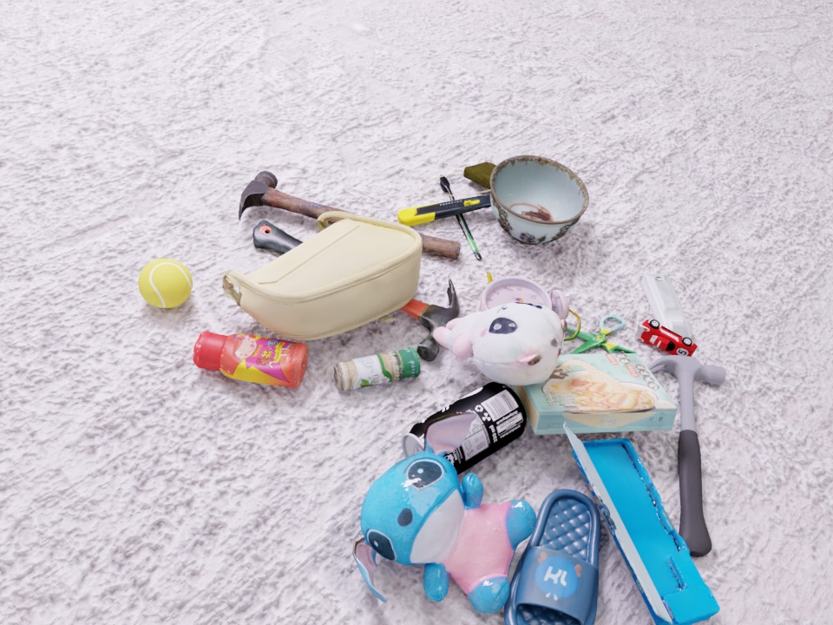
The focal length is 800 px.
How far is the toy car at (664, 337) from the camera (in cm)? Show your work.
Opposite edges: (642, 325), (694, 352)
Real size ≈ 8.9 cm
Size in pixels = √((694 - 642)² + (352 - 325)²) = 59 px
Distance = focal length × real size / size in pixels = 800 × 8.9 / 59 = 120.7 cm
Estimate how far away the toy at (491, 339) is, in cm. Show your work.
Opposite edges: (432, 333), (563, 340)
Real size ≈ 17.0 cm
Size in pixels = √((563 - 432)² + (340 - 333)²) = 131 px
Distance = focal length × real size / size in pixels = 800 × 17.0 / 131 = 103.8 cm
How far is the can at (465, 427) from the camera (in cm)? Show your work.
Opposite edges: (407, 456), (516, 394)
Real size ≈ 15.7 cm
Size in pixels = √((516 - 407)² + (456 - 394)²) = 125 px
Distance = focal length × real size / size in pixels = 800 × 15.7 / 125 = 100.5 cm
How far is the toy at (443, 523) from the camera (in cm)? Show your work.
Opposite edges: (440, 440), (380, 600)
Real size ≈ 19.2 cm
Size in pixels = √((440 - 380)² + (600 - 440)²) = 171 px
Distance = focal length × real size / size in pixels = 800 × 19.2 / 171 = 89.8 cm
